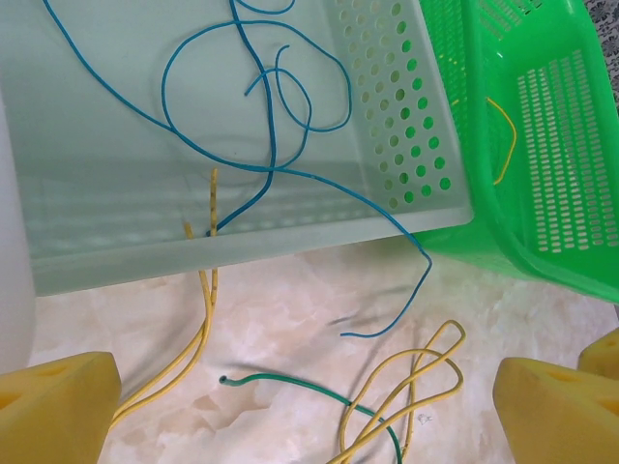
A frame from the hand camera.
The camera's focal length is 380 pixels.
(1) Find the distance between the green basket at (551, 193) and the camera. In millimeters, please. Just the number.
Solution: 417
(2) Depth comparison between pixel (573, 351) and the pale teal basket at (406, 125): which is farther?
Solution: pixel (573, 351)
(3) Pixel (335, 337) vs pixel (139, 316), which is nearer the lens?
Solution: pixel (139, 316)
(4) So how far away from us is pixel (440, 19) in this picture? In millimeters, please. Just the number.
Solution: 288
(5) Guess how far pixel (574, 313) is from the lens. In millimeters, please. Just the number.
Solution: 466
(6) As seen in the photo, which lies farther from the camera: pixel (335, 238) or pixel (95, 127)?
Solution: pixel (95, 127)
